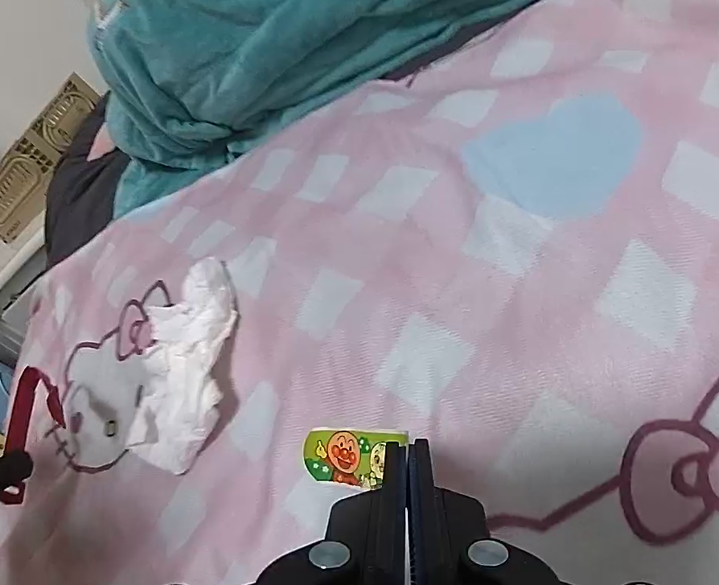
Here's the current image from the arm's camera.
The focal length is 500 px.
1. how far is the spot at column 363, row 37 from the spot at column 100, row 523 in real life
Measure in cm. Tell me briefly.
approx 39.2cm
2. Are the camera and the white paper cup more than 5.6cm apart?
The camera can't see the white paper cup from here.
